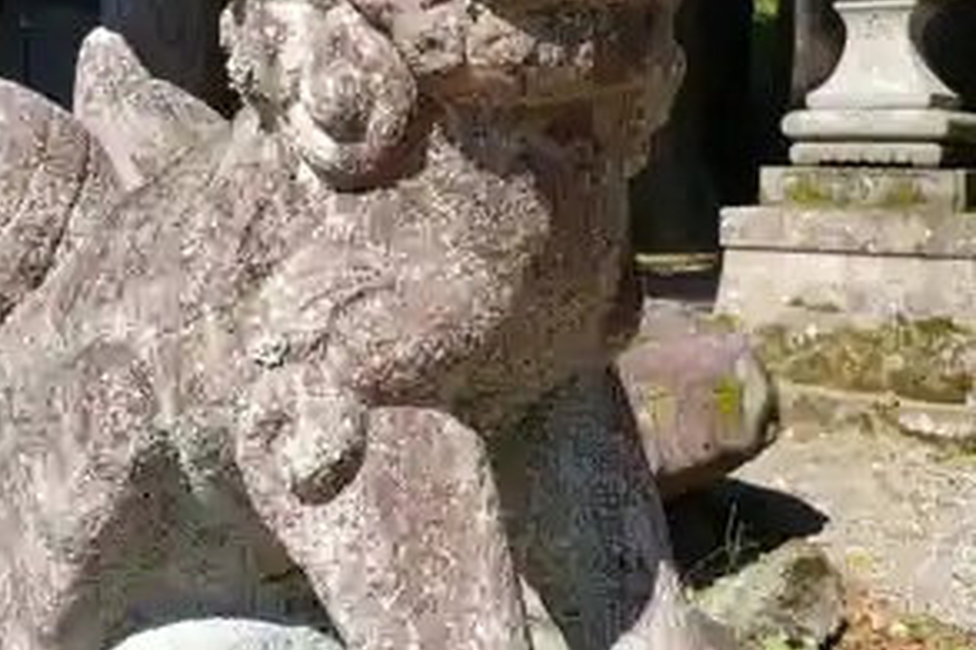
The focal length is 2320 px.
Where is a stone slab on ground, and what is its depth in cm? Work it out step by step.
Location: (697, 395)
Endpoints: (667, 301), (717, 478)
Span in pixels = sqrt((717 - 667)^2 + (478 - 301)^2) = 184 px
True span ≈ 25.6 cm
Depth = focal length * true span / span in pixels = 2320 * 25.6 / 184 = 322.8 cm
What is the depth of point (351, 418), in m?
1.37
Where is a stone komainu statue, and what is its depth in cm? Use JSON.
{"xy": [358, 298], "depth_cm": 137.3}
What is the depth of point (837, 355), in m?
4.68
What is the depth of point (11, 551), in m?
1.55
